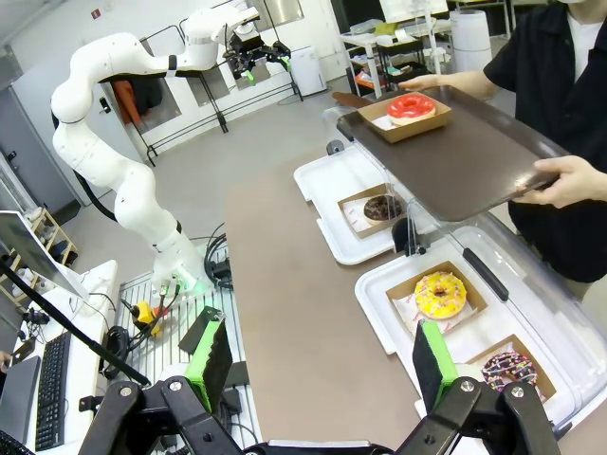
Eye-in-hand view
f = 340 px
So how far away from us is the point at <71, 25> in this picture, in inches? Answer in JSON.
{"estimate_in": 101.2}
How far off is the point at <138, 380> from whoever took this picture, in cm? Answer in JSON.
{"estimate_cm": 70.2}
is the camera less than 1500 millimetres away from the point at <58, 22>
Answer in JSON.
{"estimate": false}
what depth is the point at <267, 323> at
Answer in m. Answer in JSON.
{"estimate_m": 0.693}
